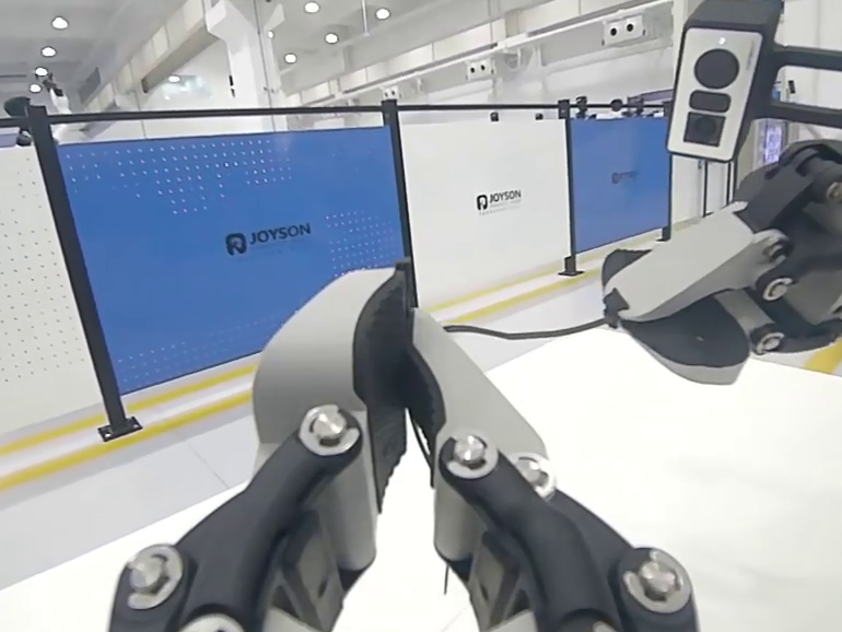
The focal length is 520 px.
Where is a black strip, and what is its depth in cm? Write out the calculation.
Position in the image: (119, 425)
Edges: (30, 124), (121, 435)
Size in the image = √((121 − 30)² + (435 − 124)²) = 324 px
Real size ≈ 114.1 cm
Depth = focal length × real size ÷ size in the image = 520 × 114.1 ÷ 324 = 183.1 cm
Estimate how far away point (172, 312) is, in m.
2.096
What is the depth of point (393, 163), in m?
2.630
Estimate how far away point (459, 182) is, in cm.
293.6
